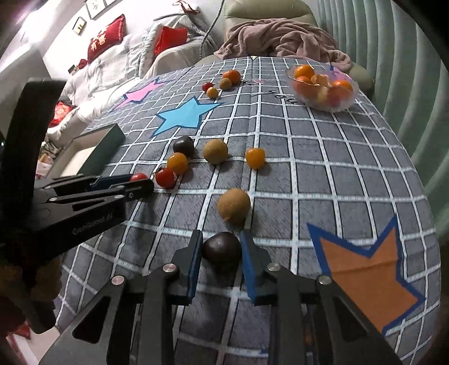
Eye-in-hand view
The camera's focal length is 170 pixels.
The depth of the dark round fruit at (183, 145) relative to the tan round fruit at (234, 203), from the camera's perspective: farther.
Toward the tan round fruit at (234, 203), the dark round fruit at (183, 145) must move in the image in this vertical direction: down.
